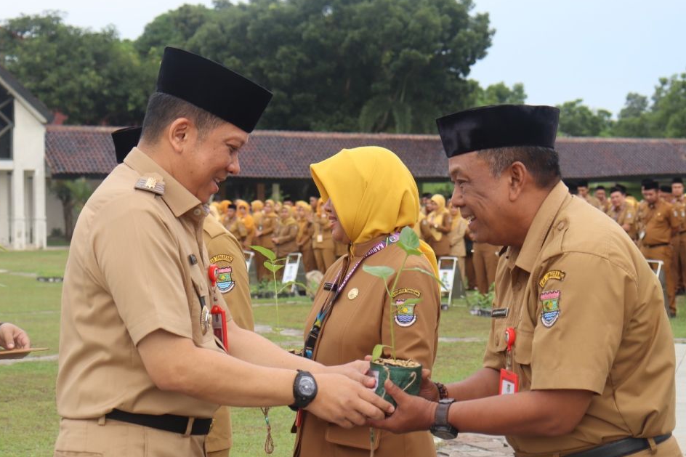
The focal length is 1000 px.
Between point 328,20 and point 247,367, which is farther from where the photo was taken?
point 328,20

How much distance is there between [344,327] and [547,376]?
1191 millimetres

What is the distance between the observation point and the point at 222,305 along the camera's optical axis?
3.30 metres

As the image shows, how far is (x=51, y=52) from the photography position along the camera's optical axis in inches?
1744

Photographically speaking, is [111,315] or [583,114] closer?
[111,315]

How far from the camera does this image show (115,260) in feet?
8.54

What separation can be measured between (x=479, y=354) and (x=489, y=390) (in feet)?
29.1

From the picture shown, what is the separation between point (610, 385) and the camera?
266cm

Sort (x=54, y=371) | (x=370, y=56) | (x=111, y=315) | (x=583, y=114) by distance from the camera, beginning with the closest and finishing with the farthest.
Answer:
(x=111, y=315), (x=54, y=371), (x=370, y=56), (x=583, y=114)

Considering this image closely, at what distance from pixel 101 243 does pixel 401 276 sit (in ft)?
4.14

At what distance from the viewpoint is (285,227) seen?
24.6 metres

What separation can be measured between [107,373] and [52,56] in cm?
4429

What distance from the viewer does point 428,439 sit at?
361cm

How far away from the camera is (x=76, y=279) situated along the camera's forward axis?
2725 mm

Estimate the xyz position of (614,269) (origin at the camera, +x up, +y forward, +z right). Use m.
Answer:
(-0.11, 2.58, 0.71)

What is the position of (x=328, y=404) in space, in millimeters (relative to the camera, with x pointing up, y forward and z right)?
(-507, 2865, -43)

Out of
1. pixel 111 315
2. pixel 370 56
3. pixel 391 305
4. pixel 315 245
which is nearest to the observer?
pixel 111 315

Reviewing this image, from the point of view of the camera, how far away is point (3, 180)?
131 feet

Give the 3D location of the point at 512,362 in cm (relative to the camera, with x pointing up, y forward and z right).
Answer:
(-39, 290, 50)

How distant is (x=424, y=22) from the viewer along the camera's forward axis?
151 ft

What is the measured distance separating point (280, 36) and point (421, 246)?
44089 mm

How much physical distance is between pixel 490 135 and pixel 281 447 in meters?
5.03

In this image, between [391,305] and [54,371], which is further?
[54,371]
